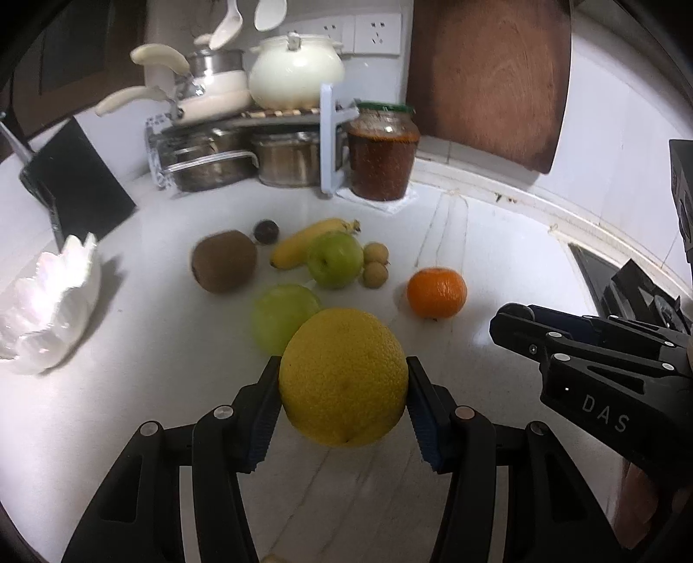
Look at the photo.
Prompt: Straight-line distance, the big yellow fruit seen at (343, 377) to the counter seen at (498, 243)?
a. 32.2 cm
b. 47.4 cm
Response: a

Prompt: I'm curious how wide the big yellow fruit is.
a. 8.2 cm
b. 4.9 cm
Response: b

Prompt: Figure out whether the counter or the big yellow fruit is nearer the camera.
a. the counter
b. the big yellow fruit
Response: b

